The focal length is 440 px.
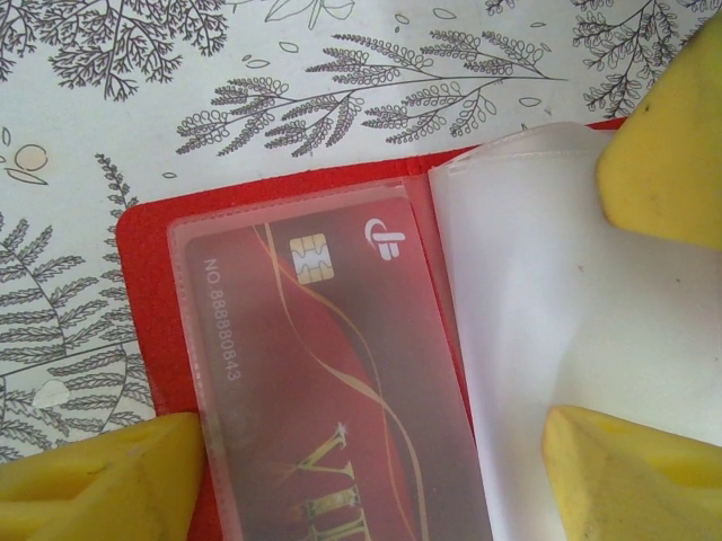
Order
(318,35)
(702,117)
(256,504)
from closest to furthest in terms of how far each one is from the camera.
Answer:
(702,117)
(256,504)
(318,35)

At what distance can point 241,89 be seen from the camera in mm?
118

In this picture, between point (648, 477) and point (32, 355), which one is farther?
point (32, 355)

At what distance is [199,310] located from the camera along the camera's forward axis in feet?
0.32

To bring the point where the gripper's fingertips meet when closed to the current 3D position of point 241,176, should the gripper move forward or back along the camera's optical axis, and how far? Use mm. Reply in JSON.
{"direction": "forward", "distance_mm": 19}

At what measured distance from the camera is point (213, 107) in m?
0.12

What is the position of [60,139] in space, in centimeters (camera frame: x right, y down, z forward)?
(-7.7, -3.3, 11.0)

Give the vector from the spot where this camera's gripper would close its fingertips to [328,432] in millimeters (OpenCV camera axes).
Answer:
(-10, 1, 2)

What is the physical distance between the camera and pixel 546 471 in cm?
9.4

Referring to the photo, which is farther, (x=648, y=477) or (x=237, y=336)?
(x=237, y=336)

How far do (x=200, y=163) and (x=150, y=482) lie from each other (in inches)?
2.94

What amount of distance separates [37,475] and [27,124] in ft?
0.29

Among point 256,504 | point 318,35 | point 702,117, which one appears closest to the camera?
point 702,117

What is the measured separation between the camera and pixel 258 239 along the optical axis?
0.335 ft

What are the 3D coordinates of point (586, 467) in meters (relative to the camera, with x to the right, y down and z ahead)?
(0.039, 0.035, 0.077)

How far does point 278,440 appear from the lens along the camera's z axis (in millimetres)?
94

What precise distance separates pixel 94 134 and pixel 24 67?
0.03 meters

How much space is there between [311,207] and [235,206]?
0.060 ft

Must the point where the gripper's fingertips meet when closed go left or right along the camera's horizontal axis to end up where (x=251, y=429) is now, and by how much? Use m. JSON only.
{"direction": "left", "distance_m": 0.026}

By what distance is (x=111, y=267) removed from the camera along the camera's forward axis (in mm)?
104

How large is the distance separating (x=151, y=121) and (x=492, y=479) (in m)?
0.12

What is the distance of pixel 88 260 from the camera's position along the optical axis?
104 mm

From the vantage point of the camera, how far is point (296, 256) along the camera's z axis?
10.2 cm

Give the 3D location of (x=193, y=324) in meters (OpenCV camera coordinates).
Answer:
(-0.038, 0.012, 0.097)

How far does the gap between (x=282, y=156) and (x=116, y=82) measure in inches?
1.89

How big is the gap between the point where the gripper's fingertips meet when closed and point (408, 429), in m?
0.009
